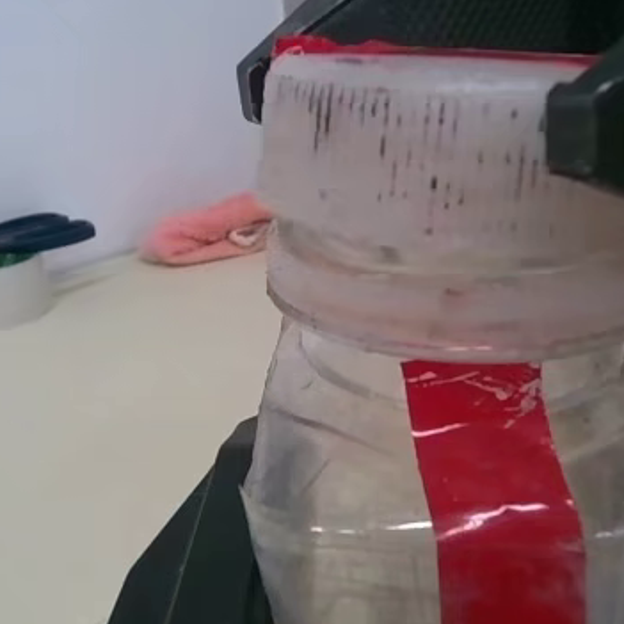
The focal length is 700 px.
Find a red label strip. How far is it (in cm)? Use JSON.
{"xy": [504, 511], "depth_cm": 5.6}
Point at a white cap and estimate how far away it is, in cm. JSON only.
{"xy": [432, 239], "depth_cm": 5.7}
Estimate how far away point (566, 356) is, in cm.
6.1
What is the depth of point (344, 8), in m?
0.076
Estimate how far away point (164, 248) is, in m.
0.672
